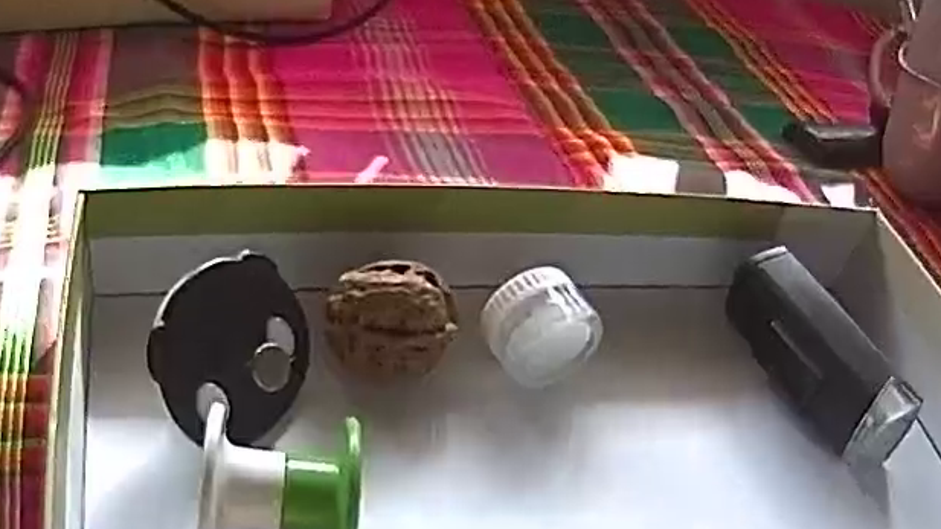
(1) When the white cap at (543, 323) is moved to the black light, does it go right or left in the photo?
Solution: right
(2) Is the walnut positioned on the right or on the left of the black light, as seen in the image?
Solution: left
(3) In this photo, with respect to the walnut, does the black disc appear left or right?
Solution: left
